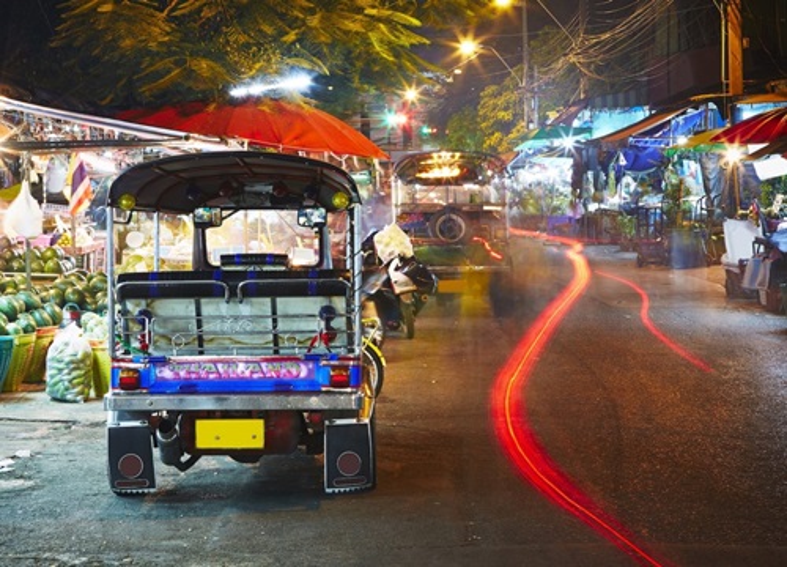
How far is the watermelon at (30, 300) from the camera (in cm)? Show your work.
Endpoints: (22, 290), (35, 309)
Real size ≈ 26.2 cm
Size in the image = √((35 - 22)² + (309 - 290)²) = 23 px
Focal length ≈ 1030 px
Distance = focal length × real size / size in the image = 1030 × 26.2 / 23 = 1173.3 cm
